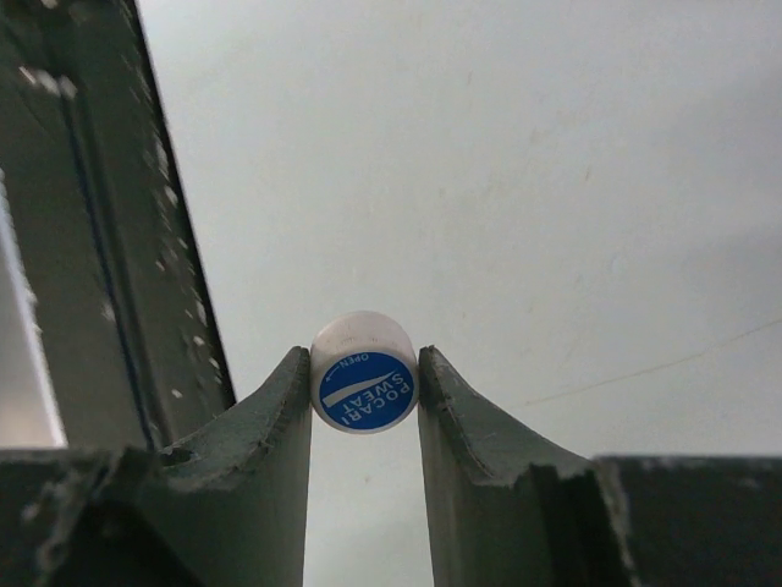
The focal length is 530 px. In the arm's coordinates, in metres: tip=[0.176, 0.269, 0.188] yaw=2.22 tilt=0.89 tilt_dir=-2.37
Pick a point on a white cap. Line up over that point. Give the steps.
White cap: at (362, 351)
Spot straight below the gripper: (365, 357)
Gap right in the image ≈ 0.002 m
Gap up in the image ≈ 0.003 m
Image right, in the arm's axes = (cos(yaw), sin(yaw)) = (cos(2.22), sin(2.22)) = (-0.605, 0.797)
Image up, in the arm's axes = (-sin(yaw), cos(yaw)) = (-0.797, -0.605)
Move = gap right × image right + gap up × image up = 0.002 × (-0.605, 0.797) + 0.003 × (-0.797, -0.605) = (-0.004, 0.000) m
Goal = tip + move = (0.176, 0.269) + (-0.004, 0.000) = (0.172, 0.269) m
Distance to move = √((-0.004)² + 0.000²) = 0.004 m
Already lined up (within 0.02 m)? 0.004 < 0.02, so yes
